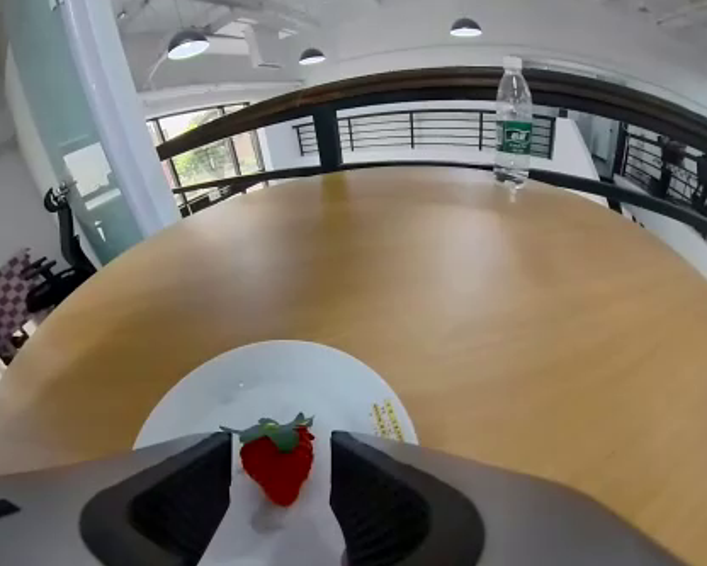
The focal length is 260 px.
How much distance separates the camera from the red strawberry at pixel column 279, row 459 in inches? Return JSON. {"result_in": 3.3}
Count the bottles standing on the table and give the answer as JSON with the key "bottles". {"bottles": 1}
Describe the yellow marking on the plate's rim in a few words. Small yellow marks in rows
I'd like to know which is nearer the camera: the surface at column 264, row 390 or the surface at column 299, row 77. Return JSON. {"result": "surface at column 264, row 390"}
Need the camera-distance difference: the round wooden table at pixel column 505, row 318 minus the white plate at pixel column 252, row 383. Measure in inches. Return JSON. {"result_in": 2.0}
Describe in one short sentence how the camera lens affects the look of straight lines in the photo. The wide-angle lens makes straight lines, such as the railing, look curved.
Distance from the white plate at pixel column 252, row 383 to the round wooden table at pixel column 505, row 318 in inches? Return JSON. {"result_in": 7.3}
